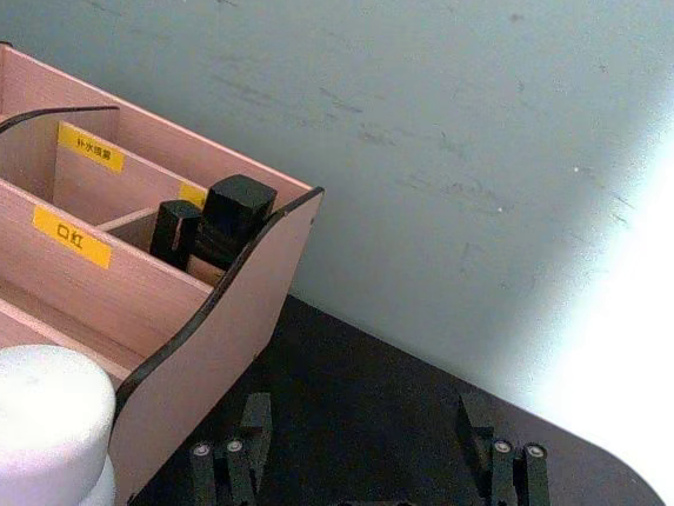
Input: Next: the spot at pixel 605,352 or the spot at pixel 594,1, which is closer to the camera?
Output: spot at pixel 594,1
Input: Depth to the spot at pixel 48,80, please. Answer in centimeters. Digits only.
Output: 35.2
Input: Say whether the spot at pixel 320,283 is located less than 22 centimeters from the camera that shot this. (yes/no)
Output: No
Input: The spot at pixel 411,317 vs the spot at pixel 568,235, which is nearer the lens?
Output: spot at pixel 568,235
